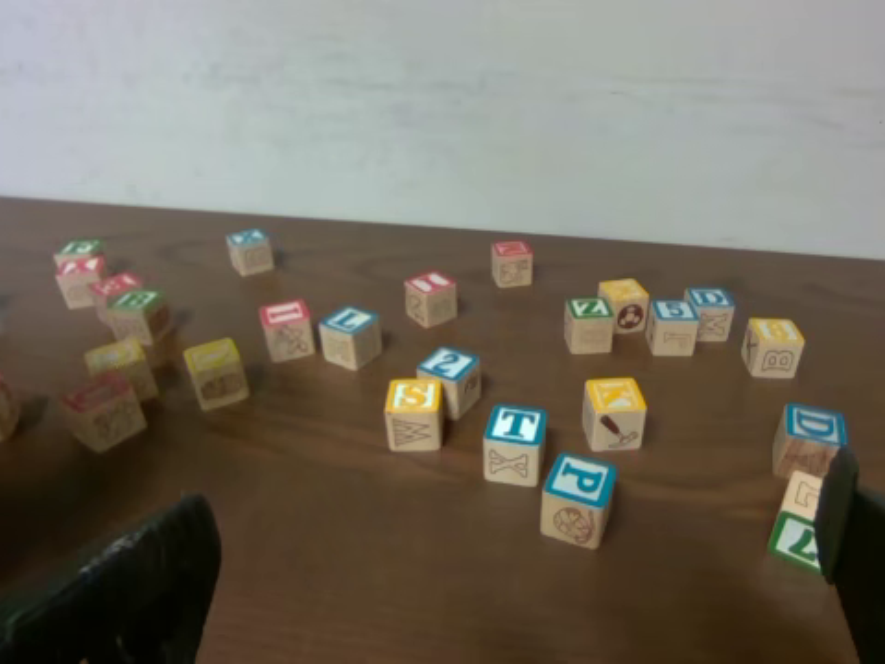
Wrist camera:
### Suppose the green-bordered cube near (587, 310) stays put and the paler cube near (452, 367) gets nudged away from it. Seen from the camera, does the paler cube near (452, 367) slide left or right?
left

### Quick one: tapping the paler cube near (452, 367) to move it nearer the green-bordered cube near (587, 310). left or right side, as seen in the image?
left

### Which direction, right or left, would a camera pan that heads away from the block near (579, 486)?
left

